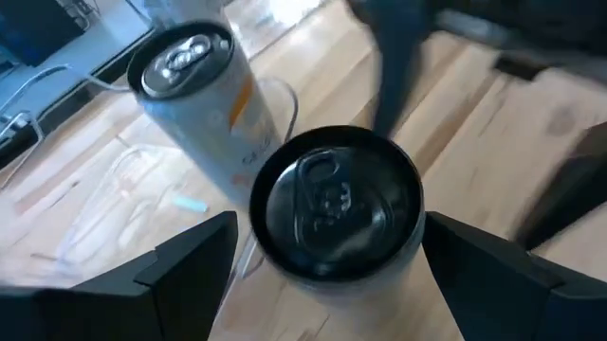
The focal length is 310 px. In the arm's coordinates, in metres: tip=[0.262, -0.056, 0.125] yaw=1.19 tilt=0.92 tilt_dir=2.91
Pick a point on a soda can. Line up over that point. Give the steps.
Soda can: at (334, 213)
Going straight down, the gripper lands at: (334, 226)
Gap right in the image ≈ 0.002 m
Gap up in the image ≈ -0.002 m
Image right, in the arm's axes = (cos(yaw), sin(yaw)) = (cos(1.19), sin(1.19)) = (0.372, 0.928)
Image up, in the arm's axes = (-sin(yaw), cos(yaw)) = (-0.928, 0.372)
Move = gap right × image right + gap up × image up = 0.002 × (0.372, 0.928) + (-0.002) × (-0.928, 0.372) = (0.003, 0.001) m
Target = tip + move = (0.262, -0.056) + (0.003, 0.001) = (0.265, -0.055) m
Length of the move = √(0.003² + 0.001²) = 0.003 m
Lined up already (within 0.02 m)? 0.003 < 0.02, so yes
